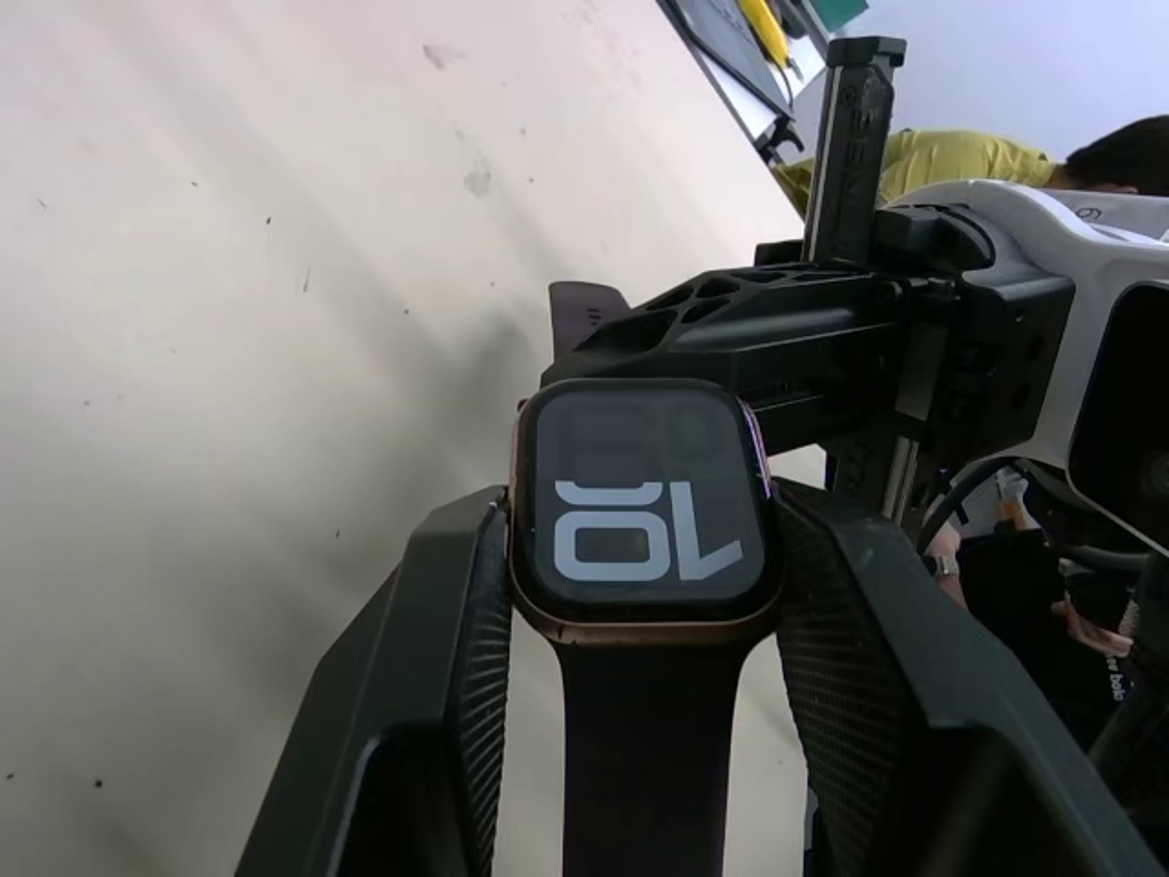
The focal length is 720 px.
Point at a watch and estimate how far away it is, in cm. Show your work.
Location: (643, 539)
Endpoints: (534, 627), (773, 627)
Apparent size = 773 - 534 = 239 px
Real size ~ 2.9 cm
Depth = focal length * real size / apparent size = 720 * 2.9 / 239 = 8.7 cm
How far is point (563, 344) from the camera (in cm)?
14.2
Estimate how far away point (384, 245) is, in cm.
19.1
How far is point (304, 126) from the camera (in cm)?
18.7
